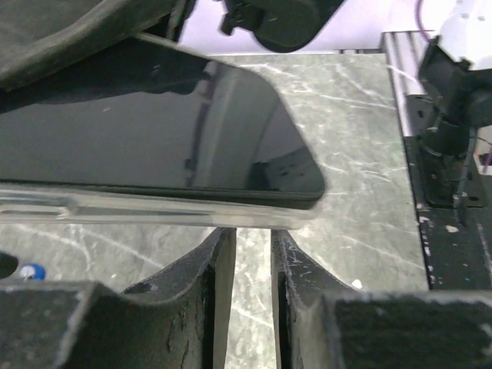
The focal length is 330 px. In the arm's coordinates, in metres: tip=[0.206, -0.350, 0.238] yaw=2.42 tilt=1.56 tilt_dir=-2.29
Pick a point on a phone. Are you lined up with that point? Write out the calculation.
Phone: pixel (151, 136)
Going straight down, the gripper lands at: (253, 225)
Offset right in the image ≈ -0.017 m
Offset up in the image ≈ -0.014 m (measured in the arm's xy plane; from this camera angle, the point appears above the landing spot)
Image right, in the arm's axes = (cos(yaw), sin(yaw)) = (cos(2.42), sin(2.42)) = (-0.751, 0.661)
Image up, in the arm's axes = (-sin(yaw), cos(yaw)) = (-0.661, -0.751)
Move = offset right × image right + offset up × image up = -0.017 × (-0.751, 0.661) + (-0.014) × (-0.661, -0.751) = (0.022, -0.001) m
Goal = tip + move = (0.206, -0.350) + (0.022, -0.001) = (0.228, -0.351) m
Length of the move = √(0.022² + (-0.001)²) = 0.022 m
Lined up (within 0.02 m)? 0.022 ≥ 0.02, so no
